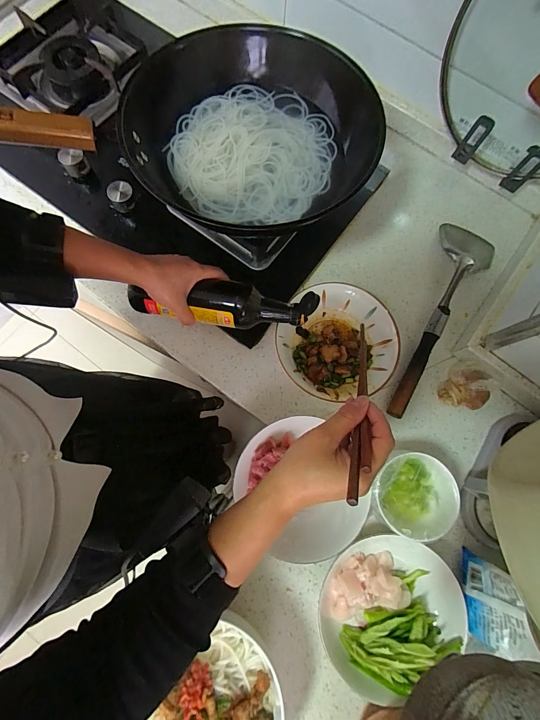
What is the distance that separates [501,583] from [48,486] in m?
0.51

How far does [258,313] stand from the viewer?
17.08 inches

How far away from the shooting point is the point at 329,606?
41.2cm

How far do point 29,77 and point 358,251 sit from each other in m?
0.66

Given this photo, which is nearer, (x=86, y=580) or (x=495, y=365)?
(x=86, y=580)

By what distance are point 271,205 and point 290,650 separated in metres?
0.60

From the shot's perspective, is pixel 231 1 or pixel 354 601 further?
pixel 231 1

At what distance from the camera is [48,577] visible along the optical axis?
273 mm

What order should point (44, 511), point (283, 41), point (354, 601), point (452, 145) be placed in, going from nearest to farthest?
point (44, 511)
point (354, 601)
point (283, 41)
point (452, 145)

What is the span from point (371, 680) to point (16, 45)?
3.812ft

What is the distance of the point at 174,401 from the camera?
100.4 cm

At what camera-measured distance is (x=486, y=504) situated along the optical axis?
0.43m

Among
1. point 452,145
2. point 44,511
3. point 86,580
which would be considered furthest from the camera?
point 452,145

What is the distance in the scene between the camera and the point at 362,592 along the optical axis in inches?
15.66

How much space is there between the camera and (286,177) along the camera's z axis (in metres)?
0.46

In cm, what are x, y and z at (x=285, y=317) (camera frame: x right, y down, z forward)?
(2.1, -5.8, 43.0)

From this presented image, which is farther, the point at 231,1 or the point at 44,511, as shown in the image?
the point at 231,1

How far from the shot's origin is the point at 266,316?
43.3 centimetres

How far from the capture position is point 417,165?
23.55 inches

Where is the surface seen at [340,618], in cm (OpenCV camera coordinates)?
(9.0, 33.0, 40.1)

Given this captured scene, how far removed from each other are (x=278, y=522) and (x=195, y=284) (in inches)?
12.14

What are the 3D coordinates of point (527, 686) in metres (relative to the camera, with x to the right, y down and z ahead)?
(0.144, 0.182, 0.175)

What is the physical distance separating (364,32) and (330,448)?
0.69 metres
